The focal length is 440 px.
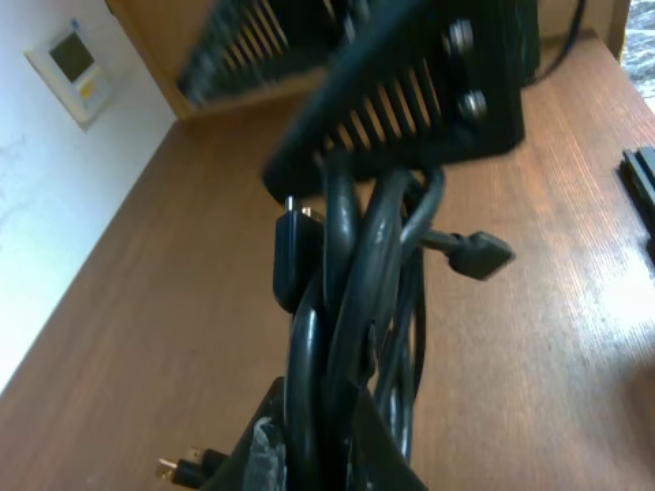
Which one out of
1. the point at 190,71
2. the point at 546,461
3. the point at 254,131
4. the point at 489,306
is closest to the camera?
the point at 190,71

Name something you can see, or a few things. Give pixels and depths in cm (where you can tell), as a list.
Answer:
- table [165,300]: 57.5 cm
- cables [355,314]

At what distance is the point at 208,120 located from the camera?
917mm

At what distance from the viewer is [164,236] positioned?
67.6 cm

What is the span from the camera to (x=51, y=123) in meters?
0.663

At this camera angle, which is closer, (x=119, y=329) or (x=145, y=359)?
(x=145, y=359)

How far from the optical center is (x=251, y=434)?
68 millimetres

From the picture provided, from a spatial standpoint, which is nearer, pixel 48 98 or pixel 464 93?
pixel 464 93

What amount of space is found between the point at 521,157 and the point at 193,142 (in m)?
0.602

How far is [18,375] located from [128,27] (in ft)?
2.106

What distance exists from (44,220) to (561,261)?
2.196 ft

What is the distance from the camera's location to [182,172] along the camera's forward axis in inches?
31.36

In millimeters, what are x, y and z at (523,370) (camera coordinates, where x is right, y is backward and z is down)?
(167, -376, 107)

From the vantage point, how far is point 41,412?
0.507 meters

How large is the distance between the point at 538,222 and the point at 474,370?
0.623 ft

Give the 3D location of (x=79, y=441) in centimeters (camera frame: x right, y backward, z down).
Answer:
(-26.2, -46.4, 20.7)

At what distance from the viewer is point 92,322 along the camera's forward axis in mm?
589

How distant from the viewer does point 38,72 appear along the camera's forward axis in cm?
64.9
